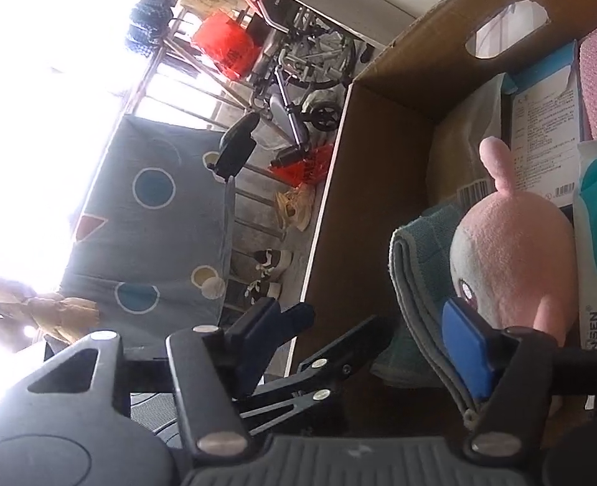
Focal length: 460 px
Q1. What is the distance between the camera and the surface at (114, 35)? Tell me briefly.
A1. The camera sees the surface at (114, 35) at a depth of 2.439 m.

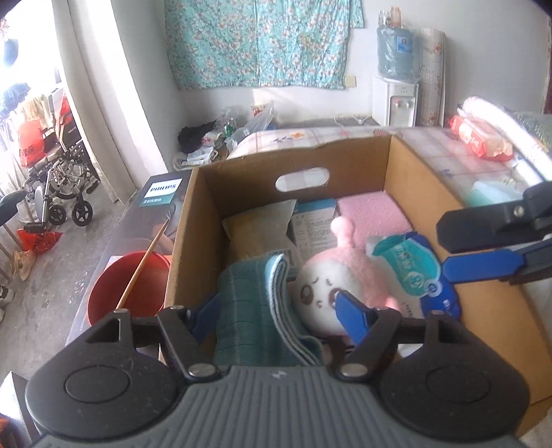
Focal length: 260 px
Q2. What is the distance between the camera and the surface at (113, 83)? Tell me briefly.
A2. The camera sees the surface at (113, 83) at a depth of 1.023 m.

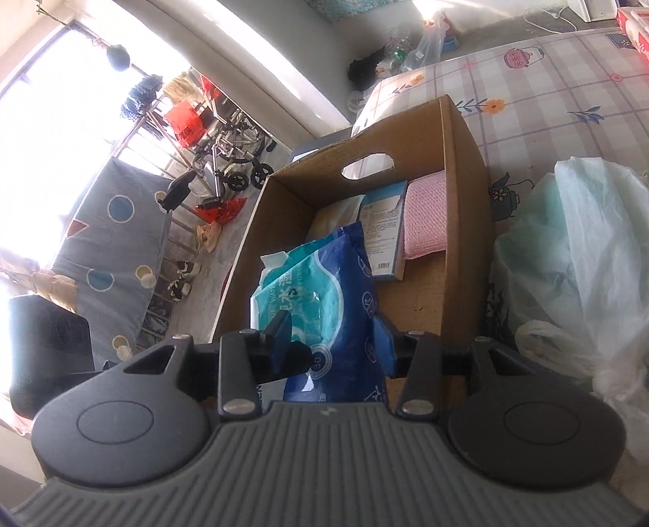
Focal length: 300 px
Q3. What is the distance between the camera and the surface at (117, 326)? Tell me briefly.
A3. The camera sees the surface at (117, 326) at a depth of 1.847 m.

